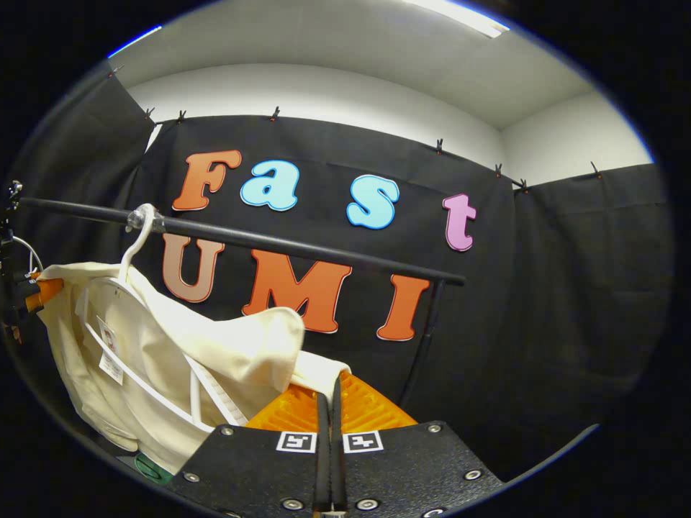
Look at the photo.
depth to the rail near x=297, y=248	259 mm
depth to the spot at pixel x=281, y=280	826 mm
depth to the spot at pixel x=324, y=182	888 mm
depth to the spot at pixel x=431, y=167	963 mm
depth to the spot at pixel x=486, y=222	976 mm
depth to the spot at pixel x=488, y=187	1013 mm
